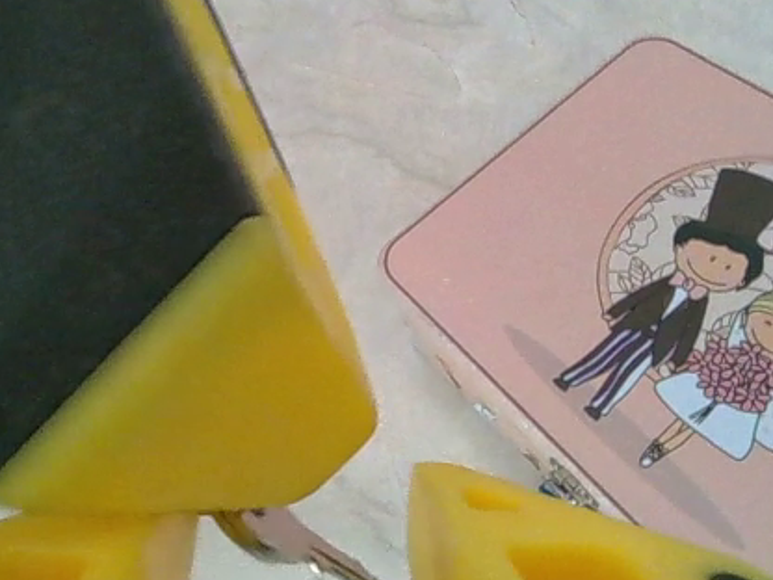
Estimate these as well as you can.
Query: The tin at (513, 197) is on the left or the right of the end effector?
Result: right
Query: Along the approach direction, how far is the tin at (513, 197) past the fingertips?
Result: 22.8 cm
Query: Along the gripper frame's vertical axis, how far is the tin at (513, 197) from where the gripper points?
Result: 5.8 cm down
